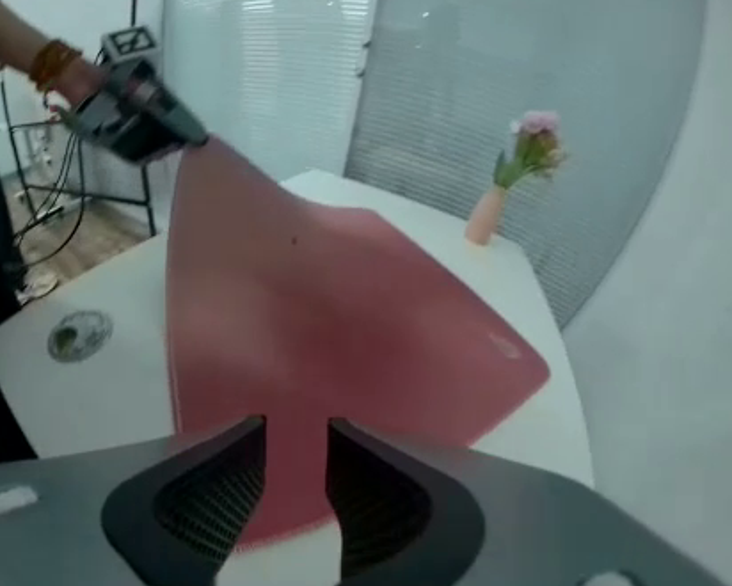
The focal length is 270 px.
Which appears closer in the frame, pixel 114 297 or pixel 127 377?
pixel 127 377

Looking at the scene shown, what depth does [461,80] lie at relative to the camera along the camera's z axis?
72.6 centimetres

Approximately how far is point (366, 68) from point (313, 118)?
0.887ft

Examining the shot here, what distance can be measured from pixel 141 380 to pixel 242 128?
47.75 inches

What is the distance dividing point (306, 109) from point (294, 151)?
18.1cm

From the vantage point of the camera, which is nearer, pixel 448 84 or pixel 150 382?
pixel 150 382

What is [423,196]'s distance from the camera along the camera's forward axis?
0.968m

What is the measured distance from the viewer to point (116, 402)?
14.0 cm

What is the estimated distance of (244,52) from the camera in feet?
2.605

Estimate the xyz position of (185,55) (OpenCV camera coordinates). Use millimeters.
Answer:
(-791, -1161, 823)

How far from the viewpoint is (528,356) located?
0.331 m

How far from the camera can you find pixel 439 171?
0.904 metres

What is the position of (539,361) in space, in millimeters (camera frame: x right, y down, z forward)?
(230, 88, 333)

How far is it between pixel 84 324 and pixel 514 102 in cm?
112.2

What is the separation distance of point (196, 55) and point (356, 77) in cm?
81.5

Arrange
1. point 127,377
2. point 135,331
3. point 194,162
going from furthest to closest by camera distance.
point 194,162 → point 135,331 → point 127,377

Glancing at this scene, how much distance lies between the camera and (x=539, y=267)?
966 mm

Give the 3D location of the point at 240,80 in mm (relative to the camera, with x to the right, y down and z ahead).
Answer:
(-484, -914, 866)

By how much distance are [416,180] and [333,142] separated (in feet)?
1.132

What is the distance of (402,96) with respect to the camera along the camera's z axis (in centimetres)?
79.9

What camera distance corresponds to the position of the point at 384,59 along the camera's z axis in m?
0.741

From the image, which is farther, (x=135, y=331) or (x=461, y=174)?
(x=461, y=174)

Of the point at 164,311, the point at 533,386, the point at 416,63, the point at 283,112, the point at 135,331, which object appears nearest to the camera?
the point at 135,331
